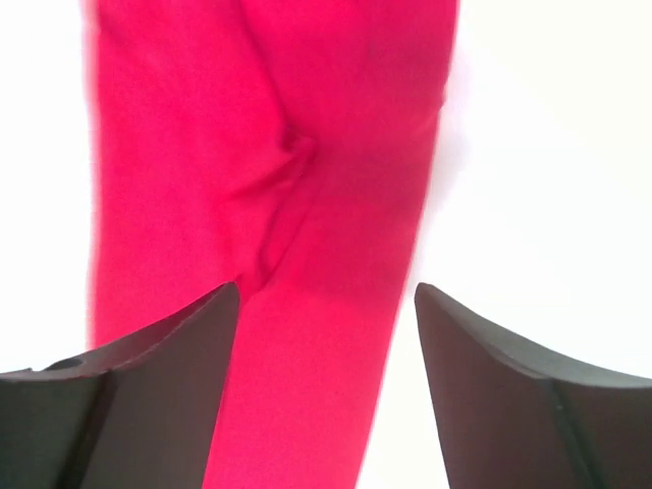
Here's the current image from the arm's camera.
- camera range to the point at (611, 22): 234 millimeters.
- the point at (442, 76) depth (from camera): 243 millimeters.
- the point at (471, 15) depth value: 248 millimeters.
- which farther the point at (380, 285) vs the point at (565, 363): The point at (380, 285).
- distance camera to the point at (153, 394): 79 millimeters.
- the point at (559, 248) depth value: 252 millimeters.
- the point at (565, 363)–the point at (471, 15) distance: 240 millimeters.
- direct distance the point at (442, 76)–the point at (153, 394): 237 millimeters.
